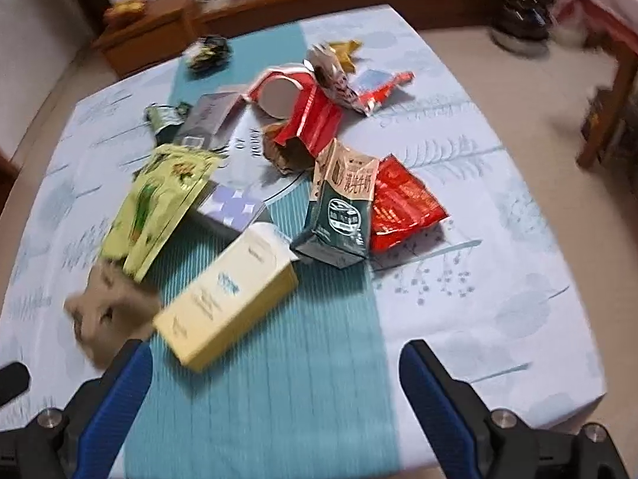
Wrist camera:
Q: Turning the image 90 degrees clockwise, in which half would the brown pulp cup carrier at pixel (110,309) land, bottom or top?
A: top
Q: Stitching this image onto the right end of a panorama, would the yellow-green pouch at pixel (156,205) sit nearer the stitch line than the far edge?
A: yes
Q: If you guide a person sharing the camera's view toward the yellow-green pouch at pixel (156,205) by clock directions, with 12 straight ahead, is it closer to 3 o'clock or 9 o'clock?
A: 9 o'clock
